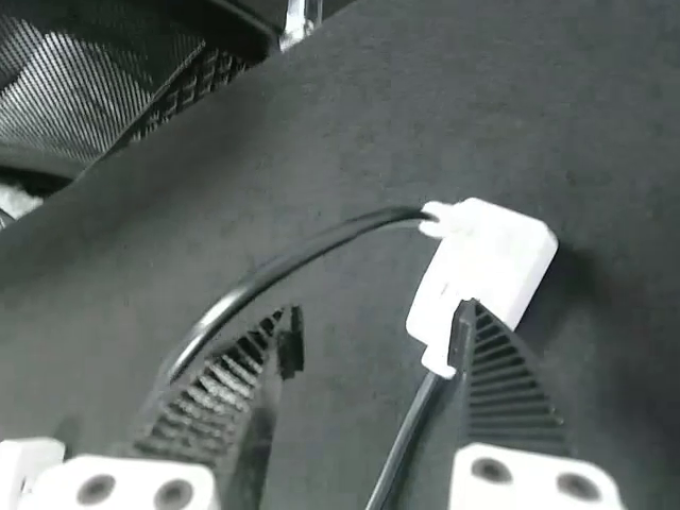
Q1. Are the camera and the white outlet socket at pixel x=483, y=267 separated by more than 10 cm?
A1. Yes.

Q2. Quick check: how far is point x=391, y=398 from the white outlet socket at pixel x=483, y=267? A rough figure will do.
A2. About 6 cm.

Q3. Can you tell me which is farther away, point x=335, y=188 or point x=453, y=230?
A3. Point x=335, y=188.

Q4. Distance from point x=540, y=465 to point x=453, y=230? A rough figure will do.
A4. About 10 cm.

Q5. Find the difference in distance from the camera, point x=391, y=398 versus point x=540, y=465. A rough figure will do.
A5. About 11 cm.

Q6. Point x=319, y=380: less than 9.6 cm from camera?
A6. No.

